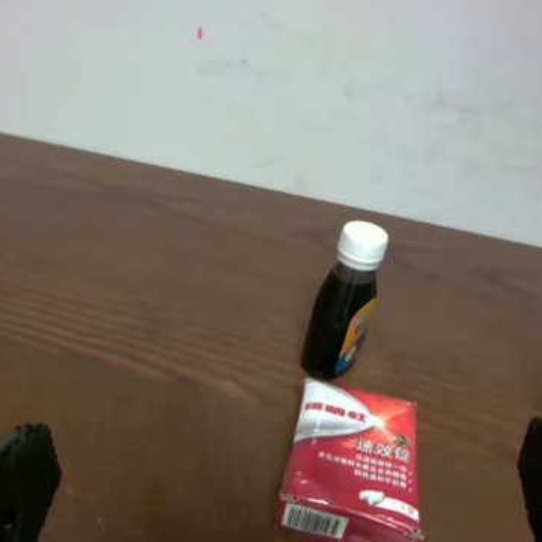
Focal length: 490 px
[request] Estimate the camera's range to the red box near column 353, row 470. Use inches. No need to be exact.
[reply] Approx. 10 in
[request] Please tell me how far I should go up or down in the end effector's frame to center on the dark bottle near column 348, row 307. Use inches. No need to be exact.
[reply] Down by 4 in
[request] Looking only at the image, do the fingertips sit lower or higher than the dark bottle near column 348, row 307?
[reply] Lower
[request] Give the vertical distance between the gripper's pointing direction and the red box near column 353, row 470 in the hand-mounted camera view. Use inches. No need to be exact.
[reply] Down by 5 in
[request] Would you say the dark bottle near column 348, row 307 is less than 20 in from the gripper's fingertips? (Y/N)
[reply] Y
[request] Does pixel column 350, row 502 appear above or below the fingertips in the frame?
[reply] Below
